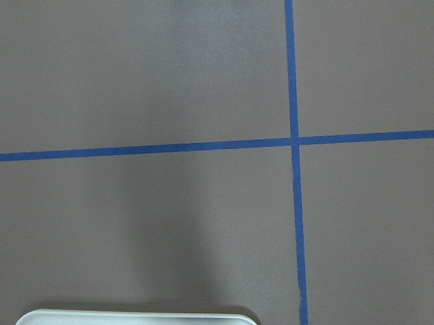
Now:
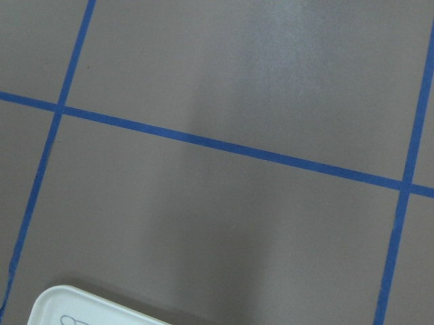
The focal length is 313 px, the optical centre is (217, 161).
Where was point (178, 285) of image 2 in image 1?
[133, 278]
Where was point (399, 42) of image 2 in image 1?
[260, 20]
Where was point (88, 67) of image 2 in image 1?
out of view
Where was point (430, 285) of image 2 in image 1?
[333, 214]
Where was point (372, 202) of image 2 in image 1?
[272, 161]
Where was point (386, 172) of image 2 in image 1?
[277, 134]
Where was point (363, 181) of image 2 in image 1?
[261, 146]
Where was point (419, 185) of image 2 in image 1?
[305, 137]
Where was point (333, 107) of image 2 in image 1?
[220, 91]
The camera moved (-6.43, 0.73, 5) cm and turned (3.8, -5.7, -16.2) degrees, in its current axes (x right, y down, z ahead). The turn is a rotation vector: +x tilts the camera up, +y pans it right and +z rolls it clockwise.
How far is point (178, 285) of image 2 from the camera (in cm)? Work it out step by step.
In image 1: (133, 278)
Lens distortion: small
With the camera's turn undone = (133, 278) rotated by (-3.8, 5.7, 16.2) degrees = (132, 275)
Disparity in x = 132 - 178 = -46 px
Pixels from centre = 132 - 217 = -85 px
Depth = (focal length * move right - pixels from centre * move ahead) / disparity = (313 * (-6.43) - (-85) * 5) / (-46) = (-2012.59 - (-425)) / (-46) = -1587.59 / (-46) = 34.5 cm
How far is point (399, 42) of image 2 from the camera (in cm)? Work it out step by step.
In image 1: (260, 20)
Lens distortion: small
With the camera's turn undone = (260, 20) rotated by (-3.8, 5.7, 16.2) degrees = (325, 63)
Disparity in x = 325 - 399 = -74 px
Pixels from centre = 325 - 217 = 108 px
Depth = (focal length * move right - pixels from centre * move ahead) / disparity = (313 * (-6.43) - 108 * 5) / (-74) = (-2012.59 - 540) / (-74) = -2552.59 / (-74) = 34.5 cm
